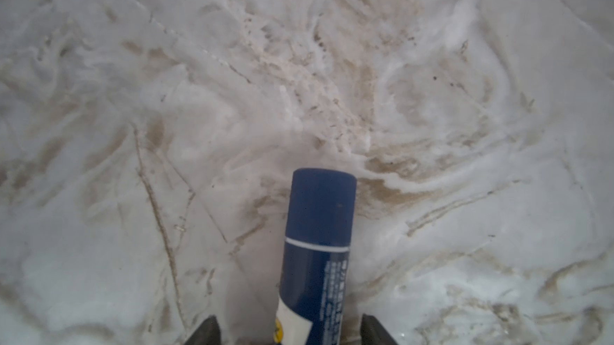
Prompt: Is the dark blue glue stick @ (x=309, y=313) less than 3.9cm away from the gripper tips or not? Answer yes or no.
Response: Yes.

